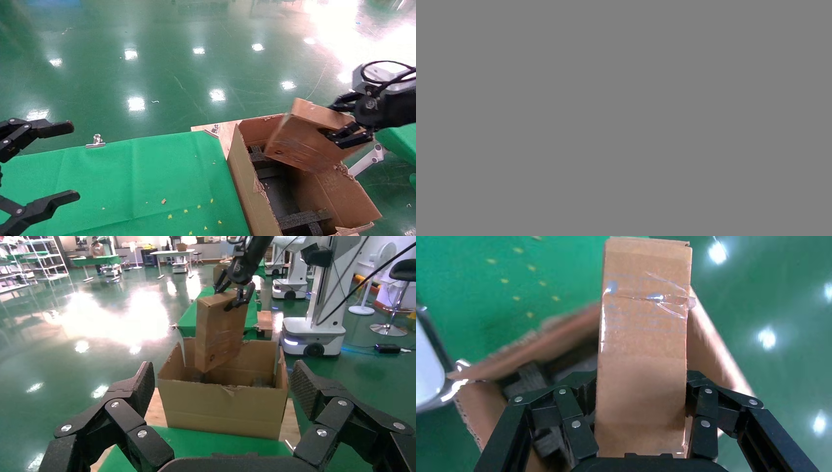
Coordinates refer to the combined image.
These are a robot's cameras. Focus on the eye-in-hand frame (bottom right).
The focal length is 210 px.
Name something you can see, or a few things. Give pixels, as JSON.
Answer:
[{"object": "box", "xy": [644, 349]}]

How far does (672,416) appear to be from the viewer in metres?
0.120

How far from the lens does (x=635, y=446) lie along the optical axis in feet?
0.388
